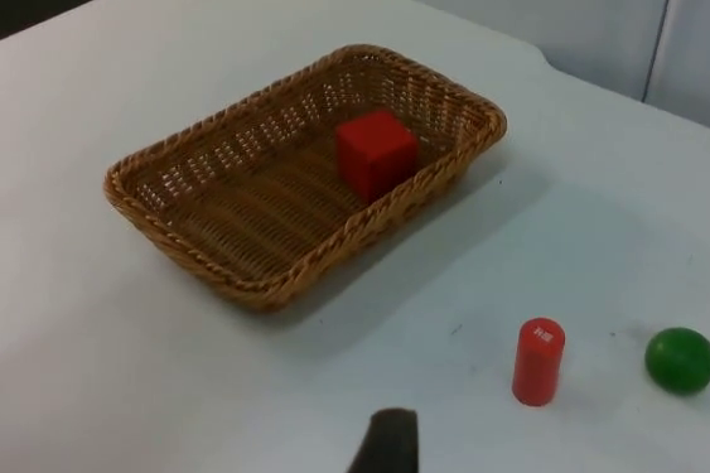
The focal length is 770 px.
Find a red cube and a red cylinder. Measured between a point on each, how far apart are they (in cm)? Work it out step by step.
Red cube: pixel (376, 153), depth ~ 59.7 cm
Red cylinder: pixel (539, 362), depth ~ 47.4 cm
Difference across the image ~ 17.9 cm
Depth difference = 59.7 - 47.4 = 12.3 cm
Total distance = sqrt(difference across the image**2 + depth difference**2) = sqrt(17.9**2 + 12.3**2) = 21.7 cm
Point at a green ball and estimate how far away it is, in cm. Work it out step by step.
Location: (681, 360)
Opposite edges: (665, 390), (695, 330)
Span in pixels = sqrt((695 - 665)**2 + (390 - 330)**2) = 67 px
Physical span ~ 4.3 cm
Depth = focal length * physical span / span in pixels = 770 * 4.3 / 67 = 49.4 cm
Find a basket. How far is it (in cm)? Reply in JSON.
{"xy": [254, 284], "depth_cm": 50.8}
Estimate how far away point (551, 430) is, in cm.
49.5
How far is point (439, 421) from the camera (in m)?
0.500
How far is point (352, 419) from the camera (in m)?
0.502
